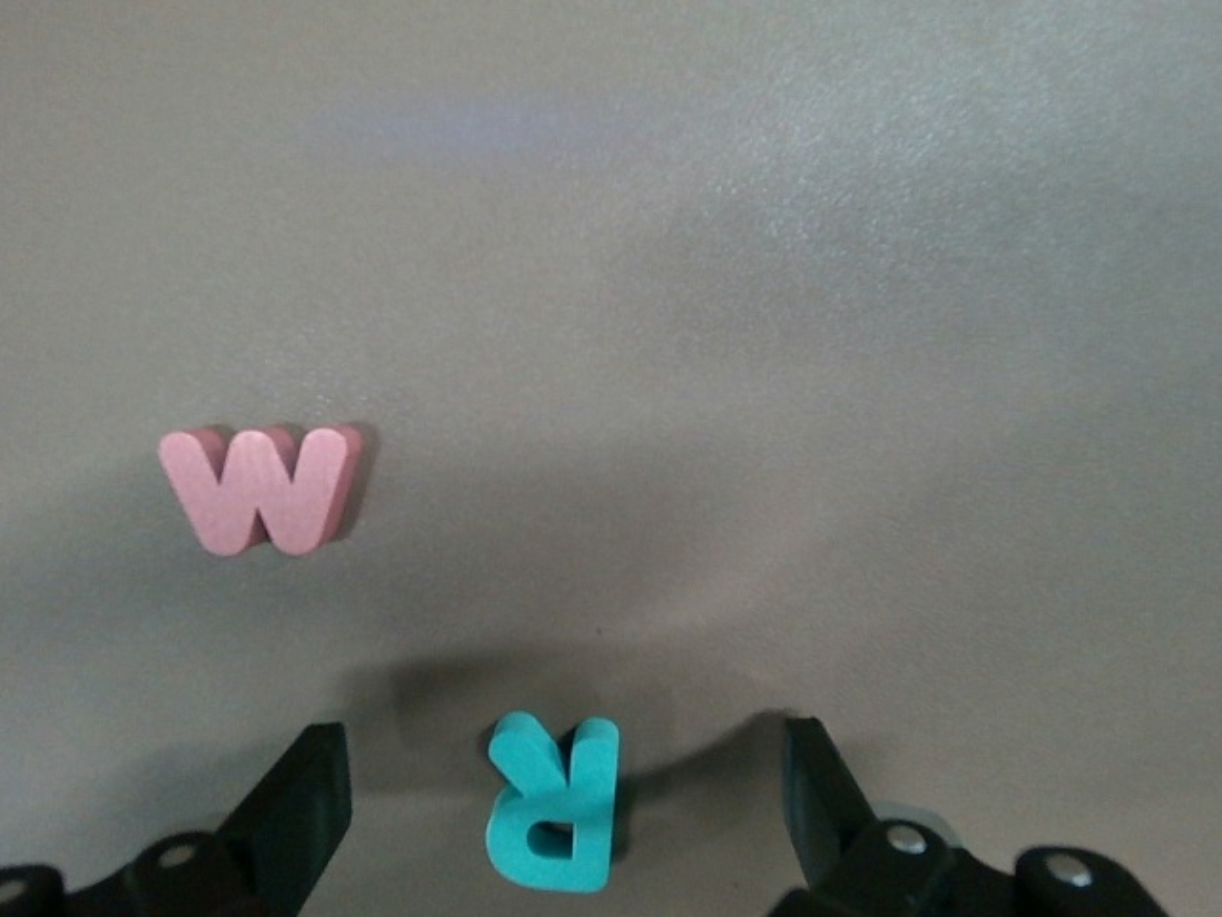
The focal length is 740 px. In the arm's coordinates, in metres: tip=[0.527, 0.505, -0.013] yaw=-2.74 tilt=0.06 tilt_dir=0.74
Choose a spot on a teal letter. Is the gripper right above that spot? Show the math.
Teal letter: pixel (554, 816)
Where the gripper would land: (566, 730)
Error right in the picture ≈ 0.000 m
Error up in the picture ≈ -0.009 m
Picture right, in the arm's axes = (cos(yaw), sin(yaw)) = (cos(-2.74), sin(-2.74)) = (-0.920, -0.391)
Picture up, in the arm's axes = (-sin(yaw), cos(yaw)) = (0.391, -0.920)
Move = error right * picture right + error up * picture up = 0.000 * (-0.920, -0.391) + (-0.009) * (0.391, -0.920) = (-0.004, 0.008) m
Goal = tip + move = (0.527, 0.505) + (-0.004, 0.008) = (0.523, 0.513) m
Distance to move = sqrt((-0.004)^2 + 0.008^2) = 0.009 m
Lined up (within 0.02 m)? 0.009 < 0.02, so yes
